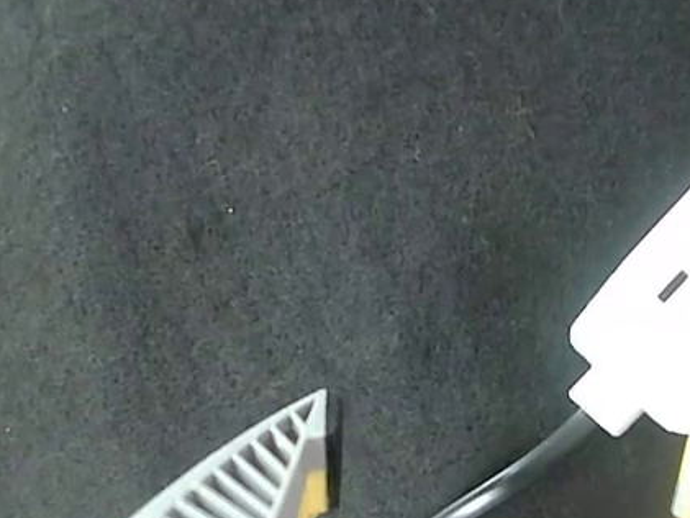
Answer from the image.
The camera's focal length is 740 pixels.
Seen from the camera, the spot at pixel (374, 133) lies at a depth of 15.8 centimeters.
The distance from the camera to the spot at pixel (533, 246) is 14.5 centimeters.
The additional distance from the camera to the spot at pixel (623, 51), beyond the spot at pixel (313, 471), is 3.4 centimeters.
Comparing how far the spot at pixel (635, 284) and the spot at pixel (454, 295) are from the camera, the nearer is the spot at pixel (635, 284).
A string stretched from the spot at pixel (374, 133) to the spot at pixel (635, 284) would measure 6.4 centimeters.
